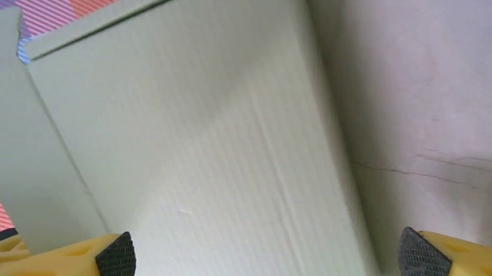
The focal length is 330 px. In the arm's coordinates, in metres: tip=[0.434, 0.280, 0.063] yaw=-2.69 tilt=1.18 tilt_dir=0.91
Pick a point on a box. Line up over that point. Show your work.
Box: pixel (209, 151)
Going straight down, the gripper lands at: (412, 178)
Gap right in the image: about -0.042 m
Gap up in the image: about -0.004 m
Image right, in the arm's axes = (cos(yaw), sin(yaw)) = (cos(-2.69), sin(-2.69)) = (-0.900, -0.436)
Image up, in the arm's axes = (-sin(yaw), cos(yaw)) = (0.436, -0.900)
Move = gap right * image right + gap up * image up = -0.042 * (-0.900, -0.436) + (-0.004) * (0.436, -0.900) = (0.036, 0.022) m
Target = tip + move = (0.434, 0.280) + (0.036, 0.022) = (0.470, 0.302) m
Length of the move = sqrt(0.036^2 + 0.022^2) = 0.042 m
Lined up already (within 0.02 m)? 0.042 >= 0.02, so no
